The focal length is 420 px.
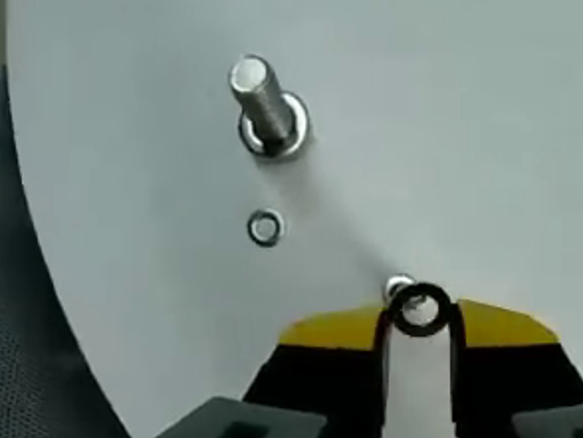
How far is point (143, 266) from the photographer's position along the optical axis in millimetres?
222

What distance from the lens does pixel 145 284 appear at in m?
0.220

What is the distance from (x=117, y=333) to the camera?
0.219 meters

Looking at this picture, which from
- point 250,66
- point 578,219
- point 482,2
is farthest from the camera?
point 482,2

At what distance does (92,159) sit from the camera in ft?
0.788

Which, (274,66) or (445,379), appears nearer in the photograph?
(445,379)

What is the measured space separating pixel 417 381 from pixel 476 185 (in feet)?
0.342

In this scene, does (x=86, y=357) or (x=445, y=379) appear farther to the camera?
(x=86, y=357)

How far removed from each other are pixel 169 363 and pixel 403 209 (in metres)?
0.149

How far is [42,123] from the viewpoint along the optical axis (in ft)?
0.836

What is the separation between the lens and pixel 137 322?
0.218 m

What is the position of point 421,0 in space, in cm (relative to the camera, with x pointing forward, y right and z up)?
(22.0, 7.5, 13.1)

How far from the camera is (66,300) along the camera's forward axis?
9.00 inches

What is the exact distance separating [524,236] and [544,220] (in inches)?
0.56

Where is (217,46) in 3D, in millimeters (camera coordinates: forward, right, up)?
(238, -49, 101)

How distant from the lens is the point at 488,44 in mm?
208

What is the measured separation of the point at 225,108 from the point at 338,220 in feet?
0.293
